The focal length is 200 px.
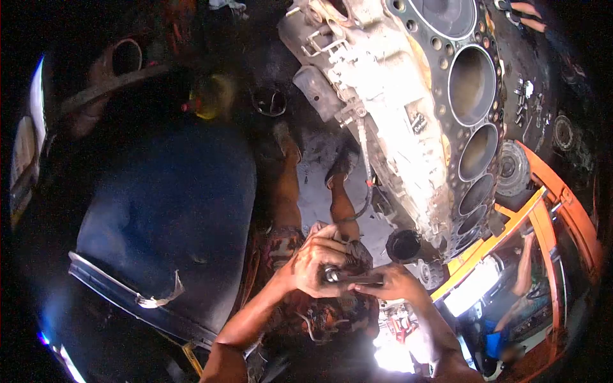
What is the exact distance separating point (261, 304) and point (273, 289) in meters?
0.038

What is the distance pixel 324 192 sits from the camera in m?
1.293

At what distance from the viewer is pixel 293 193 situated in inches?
31.50

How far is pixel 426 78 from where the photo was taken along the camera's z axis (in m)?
0.186

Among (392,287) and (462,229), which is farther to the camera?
(462,229)

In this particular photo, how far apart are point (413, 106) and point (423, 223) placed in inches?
17.08

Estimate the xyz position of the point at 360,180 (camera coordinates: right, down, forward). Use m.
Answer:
(0.296, -0.096, 1.130)

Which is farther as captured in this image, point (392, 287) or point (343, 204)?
point (343, 204)

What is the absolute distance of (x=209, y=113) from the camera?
71.9cm

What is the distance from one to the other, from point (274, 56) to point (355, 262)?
1036 mm

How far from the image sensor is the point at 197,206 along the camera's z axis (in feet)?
1.717

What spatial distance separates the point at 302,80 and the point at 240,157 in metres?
0.398

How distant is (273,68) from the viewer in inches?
32.93

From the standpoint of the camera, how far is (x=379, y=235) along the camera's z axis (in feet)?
5.464

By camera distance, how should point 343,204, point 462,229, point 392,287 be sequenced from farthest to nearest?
1. point 343,204
2. point 462,229
3. point 392,287

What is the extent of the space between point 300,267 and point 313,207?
1.118 meters

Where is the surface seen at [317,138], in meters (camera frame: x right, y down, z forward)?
(0.043, -0.330, 1.094)

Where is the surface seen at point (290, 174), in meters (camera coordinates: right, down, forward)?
(-0.086, -0.096, 0.850)

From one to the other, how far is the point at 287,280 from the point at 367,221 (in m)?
1.291

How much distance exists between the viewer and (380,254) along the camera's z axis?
1768 millimetres

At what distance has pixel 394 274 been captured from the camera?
376mm

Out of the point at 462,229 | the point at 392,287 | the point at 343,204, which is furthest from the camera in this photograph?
the point at 343,204

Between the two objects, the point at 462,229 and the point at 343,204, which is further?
the point at 343,204
